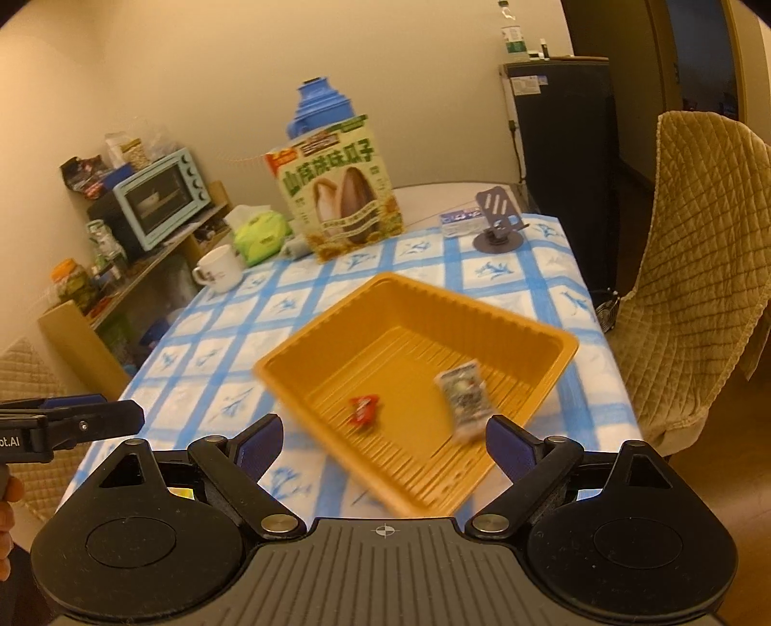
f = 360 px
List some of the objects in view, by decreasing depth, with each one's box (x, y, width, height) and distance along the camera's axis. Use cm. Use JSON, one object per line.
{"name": "plastic bottle", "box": [498, 0, 32, 62], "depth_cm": 79.7}
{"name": "green tissue pack", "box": [234, 210, 58, 57], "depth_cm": 78.8}
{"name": "black refrigerator", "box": [503, 57, 116, 233], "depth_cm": 72.3}
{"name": "white mug", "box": [192, 245, 51, 48], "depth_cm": 70.9}
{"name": "blue white box", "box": [439, 202, 50, 36], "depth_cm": 61.0}
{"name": "yellow snack bag", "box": [264, 115, 139, 147], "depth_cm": 60.3}
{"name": "orange plastic tray", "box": [255, 273, 323, 244], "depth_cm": 46.3}
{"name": "red candy packet", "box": [349, 394, 30, 32], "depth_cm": 36.4}
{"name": "clear snack packet", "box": [434, 360, 62, 83], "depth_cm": 34.2}

